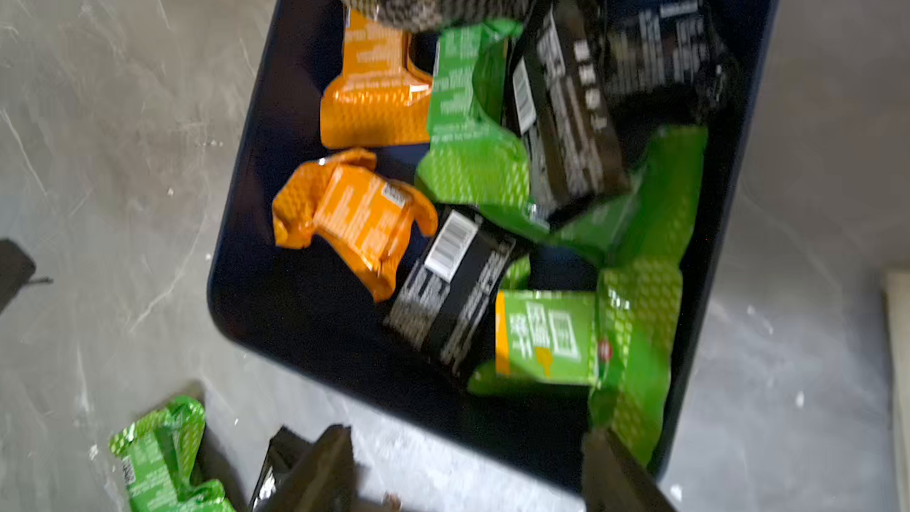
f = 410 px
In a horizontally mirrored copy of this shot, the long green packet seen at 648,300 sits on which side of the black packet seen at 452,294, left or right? left
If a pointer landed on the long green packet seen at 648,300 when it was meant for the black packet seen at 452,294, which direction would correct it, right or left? left
